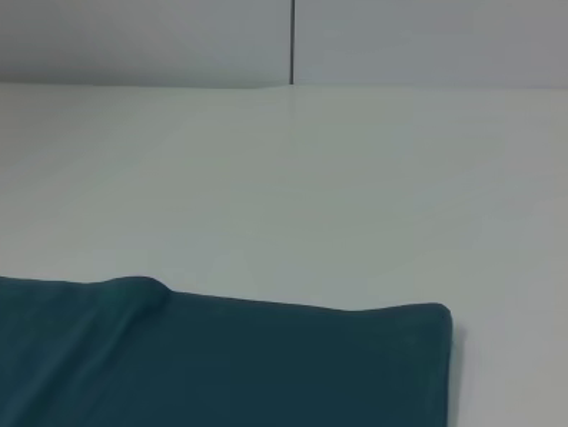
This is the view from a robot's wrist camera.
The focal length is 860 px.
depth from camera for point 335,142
~740 millimeters
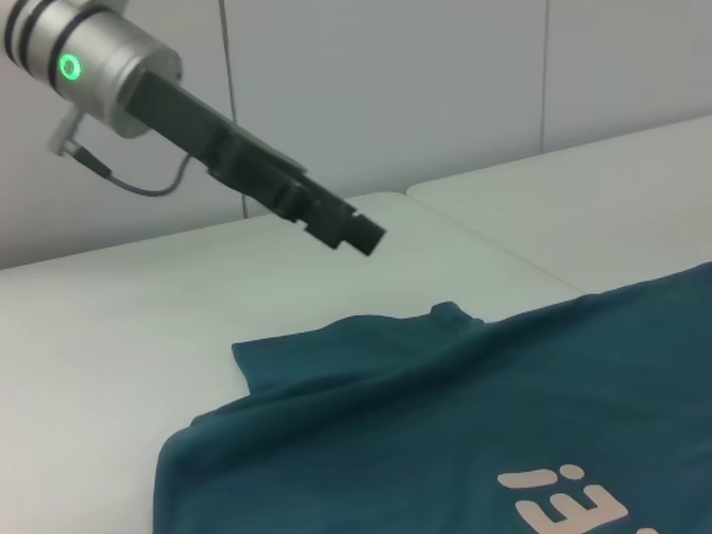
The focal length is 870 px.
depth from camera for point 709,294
~716 millimeters
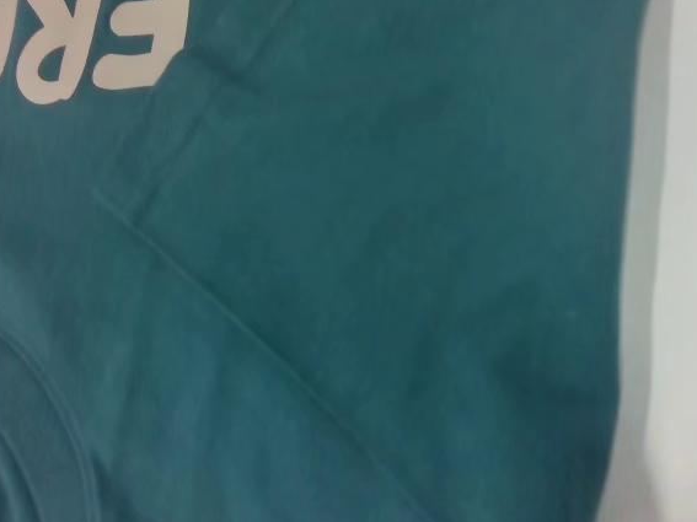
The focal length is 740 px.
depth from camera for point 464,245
~222 millimeters
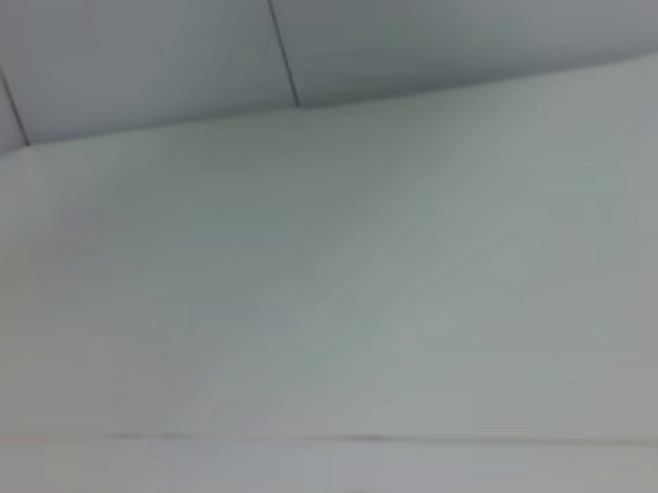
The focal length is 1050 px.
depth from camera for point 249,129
~1095 millimeters
